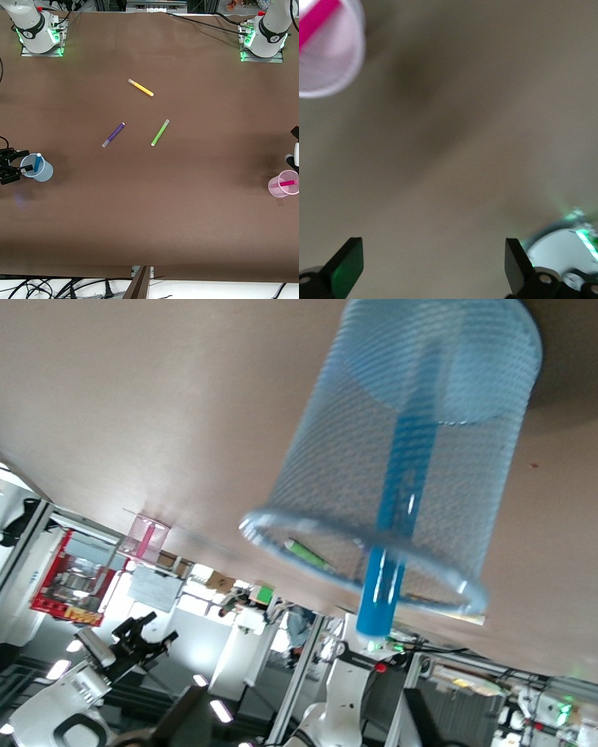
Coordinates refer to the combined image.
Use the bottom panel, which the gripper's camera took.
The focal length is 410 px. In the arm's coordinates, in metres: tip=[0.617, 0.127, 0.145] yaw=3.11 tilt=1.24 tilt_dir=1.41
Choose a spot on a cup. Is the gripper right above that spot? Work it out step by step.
Cup: at (313, 479)
Spot straight below the gripper: (415, 398)
Gap right in the image ≈ -0.018 m
Gap up in the image ≈ 0.067 m, after correcting for the viewing angle (in raw pixels, the point is below the landing spot)
Image right, in the arm's axes = (cos(yaw), sin(yaw)) = (cos(3.11), sin(3.11)) = (-1.000, 0.032)
Image up, in the arm's axes = (-sin(yaw), cos(yaw)) = (-0.032, -1.000)
Move = gap right · image right + gap up · image up = -0.018 · (-1.000, 0.032) + 0.067 · (-0.032, -1.000) = (0.016, -0.068) m
Target = tip + move = (0.617, 0.127) + (0.016, -0.068) = (0.633, 0.059) m
Length of the move = √(0.016² + (-0.068)²) = 0.070 m
Lined up (within 0.02 m)? 0.070 ≥ 0.02, so no
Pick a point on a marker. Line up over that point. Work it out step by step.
Marker: at (402, 489)
Spot straight below the gripper: (415, 398)
Gap right in the image ≈ 0.006 m, after correcting for the viewing angle (in raw pixels, the point is left of the landing spot)
Gap up in the image ≈ 0.072 m, after correcting for the viewing angle (in raw pixels, the point is below the landing spot)
Image right, in the arm's axes = (cos(yaw), sin(yaw)) = (cos(3.11), sin(3.11)) = (-1.000, 0.032)
Image up, in the arm's axes = (-sin(yaw), cos(yaw)) = (-0.032, -1.000)
Move = gap right · image right + gap up · image up = 0.006 · (-1.000, 0.032) + 0.072 · (-0.032, -1.000) = (-0.008, -0.072) m
Target = tip + move = (0.617, 0.127) + (-0.008, -0.072) = (0.609, 0.055) m
Length of the move = √((-0.008)² + (-0.072)²) = 0.072 m
Lined up to begin with (within 0.02 m)? 0.072 ≥ 0.02, so no
